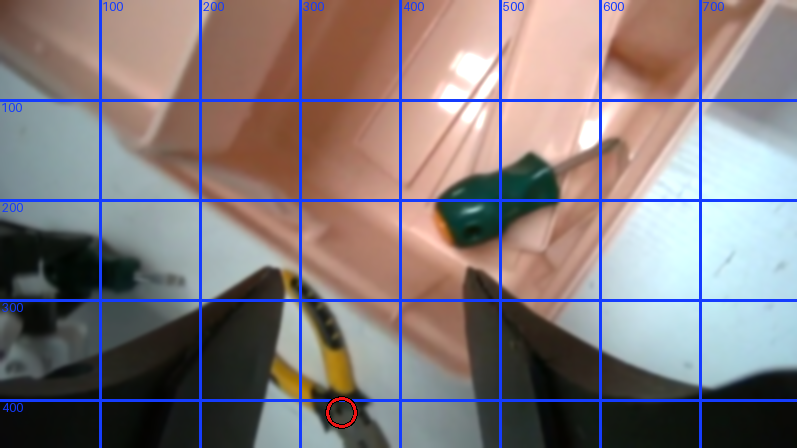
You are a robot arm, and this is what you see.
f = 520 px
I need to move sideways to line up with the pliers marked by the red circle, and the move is 2.6 cm left.
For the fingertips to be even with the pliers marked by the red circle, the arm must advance 2.7 cm.
